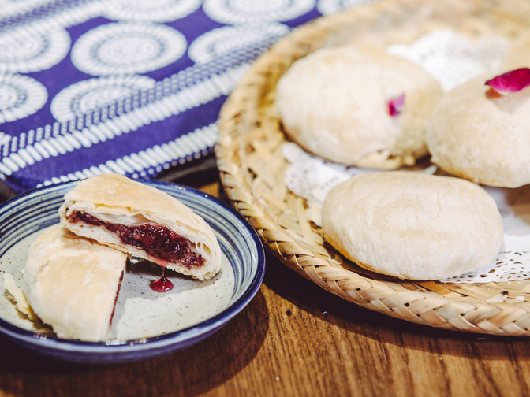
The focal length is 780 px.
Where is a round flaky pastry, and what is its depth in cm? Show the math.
Pixel: (413, 224)
Endpoints: (322, 214), (502, 234)
Apparent size = √((502 − 322)² + (234 − 214)²) = 181 px
Actual size ≈ 7.6 cm
Depth = focal length × actual size ÷ apparent size = 780 × 7.6 ÷ 181 = 32.8 cm
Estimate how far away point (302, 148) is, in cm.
40.8
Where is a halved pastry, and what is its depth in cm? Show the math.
Pixel: (142, 224)
Endpoints: (68, 193), (221, 257)
Apparent size = √((221 − 68)² + (257 − 193)²) = 166 px
Actual size ≈ 6.8 cm
Depth = focal length × actual size ÷ apparent size = 780 × 6.8 ÷ 166 = 32.0 cm
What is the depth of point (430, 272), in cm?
32.2
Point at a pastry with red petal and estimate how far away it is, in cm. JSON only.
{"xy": [513, 129], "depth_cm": 34.7}
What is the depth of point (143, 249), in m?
0.320
